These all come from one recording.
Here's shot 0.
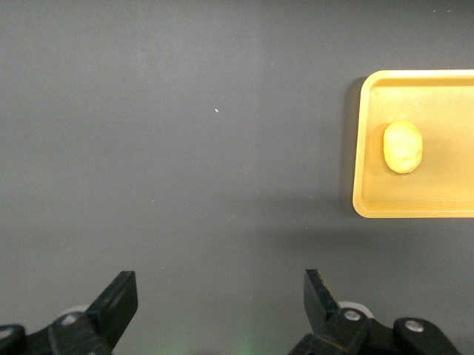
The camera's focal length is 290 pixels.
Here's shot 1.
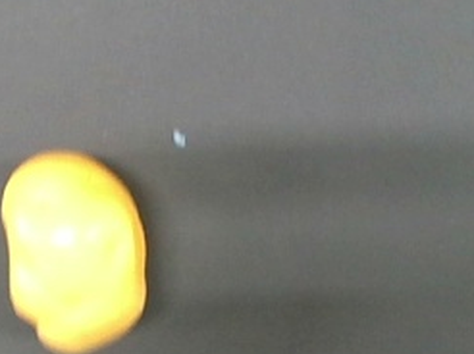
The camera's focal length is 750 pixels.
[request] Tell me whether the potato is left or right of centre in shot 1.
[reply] Left.
